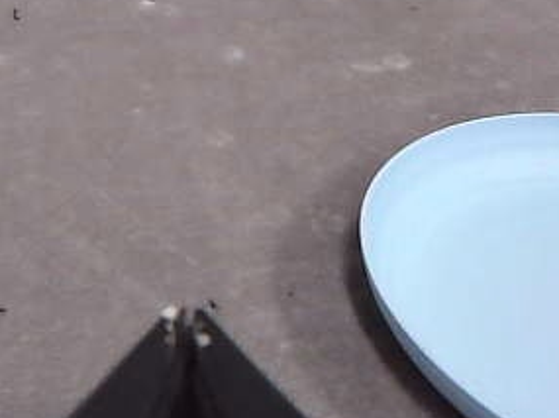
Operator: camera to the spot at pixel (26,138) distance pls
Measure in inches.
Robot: Approx. 14.9 in
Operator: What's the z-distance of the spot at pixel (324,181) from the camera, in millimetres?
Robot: Approx. 375 mm
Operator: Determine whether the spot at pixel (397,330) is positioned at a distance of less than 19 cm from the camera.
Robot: Nope
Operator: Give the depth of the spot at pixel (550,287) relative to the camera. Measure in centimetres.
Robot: Approx. 32.9 cm
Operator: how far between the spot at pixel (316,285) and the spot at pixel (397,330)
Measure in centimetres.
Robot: Approx. 4.6 cm
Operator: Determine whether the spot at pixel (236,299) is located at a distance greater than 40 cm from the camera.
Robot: Nope
